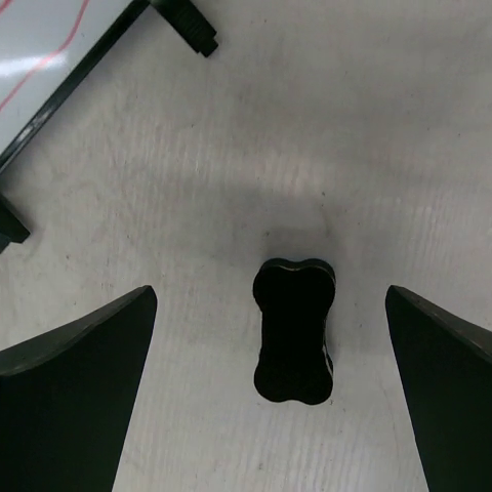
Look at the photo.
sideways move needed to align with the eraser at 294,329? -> right by 1.2 cm
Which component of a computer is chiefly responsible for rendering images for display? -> The graphics processing unit (GPU)
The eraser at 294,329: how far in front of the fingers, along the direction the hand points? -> 1.2 cm
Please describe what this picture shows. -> A black, bone-shaped object lies on a pale surface between two dark gripper fingers, with part of a dark-edged white board marked with red lines in the upper left corner.
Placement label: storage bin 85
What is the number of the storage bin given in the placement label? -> 85
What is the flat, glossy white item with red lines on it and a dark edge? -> A whiteboard
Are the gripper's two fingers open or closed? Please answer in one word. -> Open
